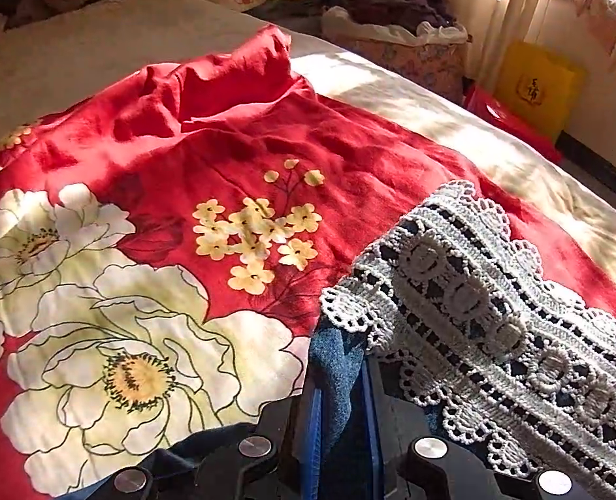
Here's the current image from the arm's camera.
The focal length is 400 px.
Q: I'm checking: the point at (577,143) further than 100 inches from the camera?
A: no
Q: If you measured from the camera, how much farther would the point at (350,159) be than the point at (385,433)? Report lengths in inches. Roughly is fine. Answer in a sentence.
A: I'd say 10 inches.
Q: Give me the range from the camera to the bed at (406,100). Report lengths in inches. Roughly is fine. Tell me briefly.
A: Maybe 19 inches.
